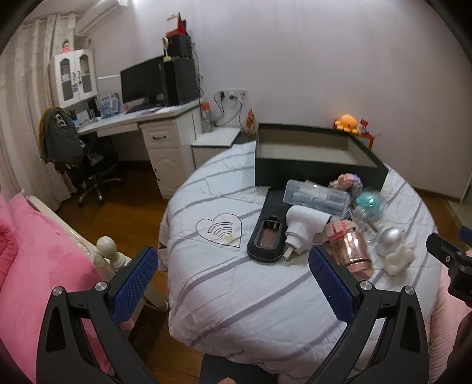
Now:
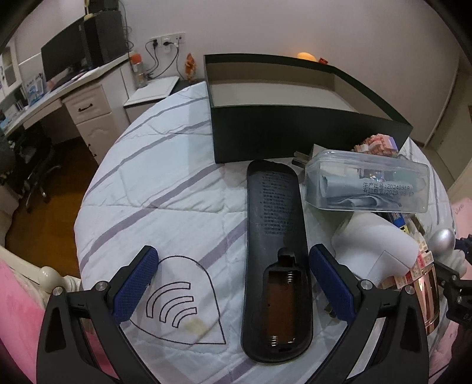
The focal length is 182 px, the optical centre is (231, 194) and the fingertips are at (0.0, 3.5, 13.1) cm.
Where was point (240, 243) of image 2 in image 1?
[258, 214]
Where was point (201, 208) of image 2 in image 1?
[243, 200]
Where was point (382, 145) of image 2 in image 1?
[345, 178]
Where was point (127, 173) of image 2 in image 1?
[209, 182]
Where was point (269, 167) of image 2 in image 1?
[279, 189]
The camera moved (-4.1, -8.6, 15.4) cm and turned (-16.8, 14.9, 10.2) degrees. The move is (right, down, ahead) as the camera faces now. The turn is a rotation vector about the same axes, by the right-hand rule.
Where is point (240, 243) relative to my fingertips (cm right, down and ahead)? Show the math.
In image 1: (258, 214)
Lens distortion: small
Without the rotation = (258, 214) rotated by (16.8, -14.9, -10.2) degrees = (209, 159)
Disparity in y = 159 - 243 = -84 px
Pixels from centre = 159 - 194 = -35 px
Depth = (focal length · move down - pixels from centre · move ahead) / disparity = (182 · (-8.6) - (-35) · 15.4) / (-84) = (-1565.2 - (-539)) / (-84) = -1026.2 / (-84) = 12.2 cm
Right of the camera = (x - centre x) · depth / focal length = (240 - 231) · 12.2 / 182 = 0.6 cm
Down from the camera = (y - centre y) · depth / focal length = (243 - 194) · 12.2 / 182 = 3.3 cm
From the fingertips = (right, down, depth) - fingertips = (0.6, 3.3, 12.2) - (0.0, 3.5, 13.1) = (0.6, -0.2, -0.9) cm
Would closing now pinch that exact spot? yes
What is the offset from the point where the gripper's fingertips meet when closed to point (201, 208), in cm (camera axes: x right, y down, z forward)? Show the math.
In image 1: (243, 200)
Lens distortion: small
Without the rotation = (243, 200) rotated by (16.8, -14.9, -10.2) degrees = (191, 147)
Disparity in y = 147 - 208 = -61 px
Pixels from centre = 147 - 194 = -47 px
Depth = (focal length · move down - pixels from centre · move ahead) / disparity = (182 · (-8.6) - (-47) · 15.4) / (-61) = (-1565.2 - (-723.8)) / (-61) = -841.4 / (-61) = 13.8 cm
Right of the camera = (x - centre x) · depth / focal length = (201 - 231) · 13.8 / 182 = -2.3 cm
Down from the camera = (y - centre y) · depth / focal length = (208 - 194) · 13.8 / 182 = 1.1 cm
From the fingertips = (right, down, depth) - fingertips = (-2.3, 1.1, 13.8) - (0.0, 3.5, 13.1) = (-2.3, -2.4, 0.7) cm
Would closing now pinch that exact spot? no
